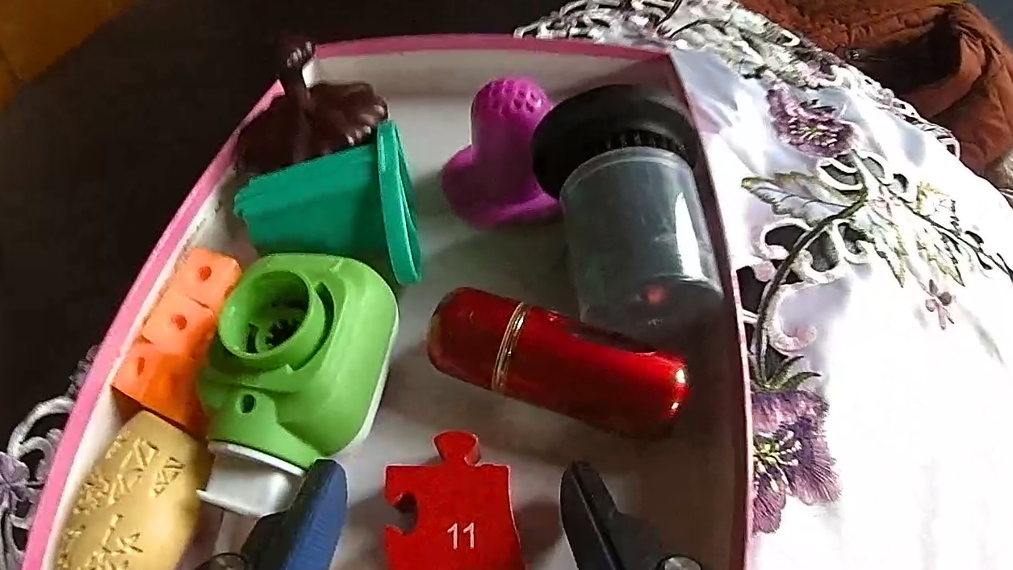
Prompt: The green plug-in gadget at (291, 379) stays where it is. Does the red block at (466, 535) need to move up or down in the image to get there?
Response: up

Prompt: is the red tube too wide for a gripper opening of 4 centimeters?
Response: nope

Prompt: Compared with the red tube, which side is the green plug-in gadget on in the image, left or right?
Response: left

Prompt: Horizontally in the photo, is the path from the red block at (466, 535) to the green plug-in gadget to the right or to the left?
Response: left

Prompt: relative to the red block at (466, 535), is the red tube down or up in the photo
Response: up

